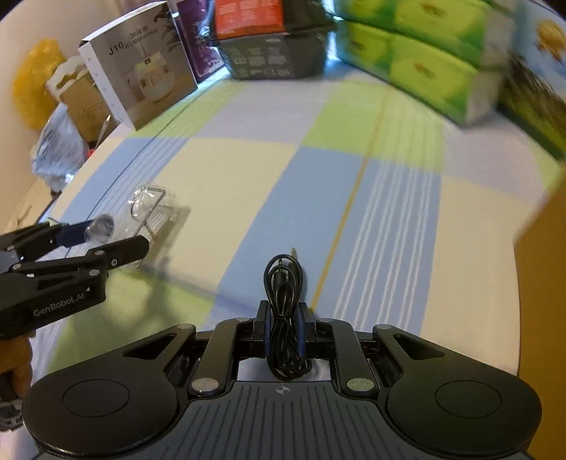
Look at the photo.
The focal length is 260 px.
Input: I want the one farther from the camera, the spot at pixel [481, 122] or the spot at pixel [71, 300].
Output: the spot at pixel [481, 122]
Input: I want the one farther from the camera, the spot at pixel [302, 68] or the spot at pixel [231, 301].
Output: the spot at pixel [302, 68]
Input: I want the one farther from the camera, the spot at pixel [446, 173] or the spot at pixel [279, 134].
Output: the spot at pixel [279, 134]
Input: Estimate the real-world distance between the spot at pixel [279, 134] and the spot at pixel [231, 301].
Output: about 18.8 centimetres
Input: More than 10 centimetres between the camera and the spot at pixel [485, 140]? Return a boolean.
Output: true
